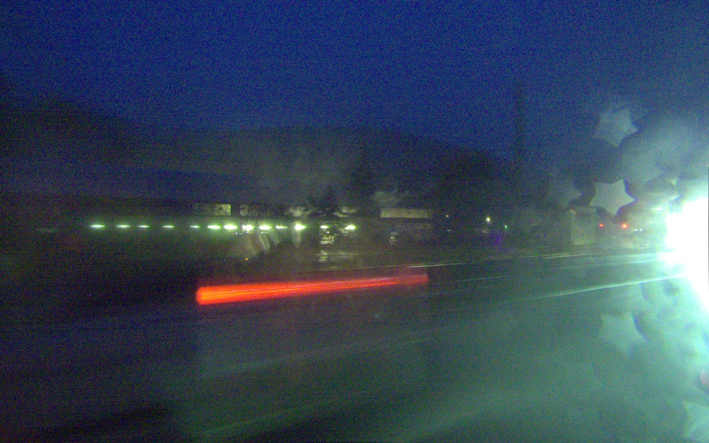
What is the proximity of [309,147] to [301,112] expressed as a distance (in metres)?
0.24

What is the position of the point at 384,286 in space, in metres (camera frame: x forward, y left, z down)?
(2.42, -0.18, 0.40)

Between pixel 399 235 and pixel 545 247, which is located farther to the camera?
pixel 545 247

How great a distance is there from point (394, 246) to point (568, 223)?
8324 centimetres

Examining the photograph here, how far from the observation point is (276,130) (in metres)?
2.15

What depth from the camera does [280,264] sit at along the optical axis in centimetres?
300

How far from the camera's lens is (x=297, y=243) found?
90.7 inches

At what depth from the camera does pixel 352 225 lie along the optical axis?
246 centimetres

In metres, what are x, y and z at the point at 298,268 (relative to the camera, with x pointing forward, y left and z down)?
(2.75, 0.44, 0.32)

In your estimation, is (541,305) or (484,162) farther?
(484,162)

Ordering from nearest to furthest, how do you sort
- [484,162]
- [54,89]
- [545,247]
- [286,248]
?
[54,89] < [286,248] < [545,247] < [484,162]

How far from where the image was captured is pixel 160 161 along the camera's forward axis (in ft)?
6.27

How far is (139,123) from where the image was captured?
178 centimetres

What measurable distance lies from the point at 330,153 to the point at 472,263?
236 inches

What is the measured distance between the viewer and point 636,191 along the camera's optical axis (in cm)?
3152

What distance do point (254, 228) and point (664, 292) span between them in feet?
34.6

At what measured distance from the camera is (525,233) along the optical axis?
39292 mm

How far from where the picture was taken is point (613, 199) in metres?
31.8

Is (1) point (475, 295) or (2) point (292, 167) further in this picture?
(1) point (475, 295)

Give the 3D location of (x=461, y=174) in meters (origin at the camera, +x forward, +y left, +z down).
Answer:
(58.44, -16.76, -7.62)

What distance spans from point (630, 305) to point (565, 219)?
76.7m

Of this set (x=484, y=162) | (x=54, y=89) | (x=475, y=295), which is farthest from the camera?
(x=484, y=162)

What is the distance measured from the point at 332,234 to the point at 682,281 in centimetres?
1347
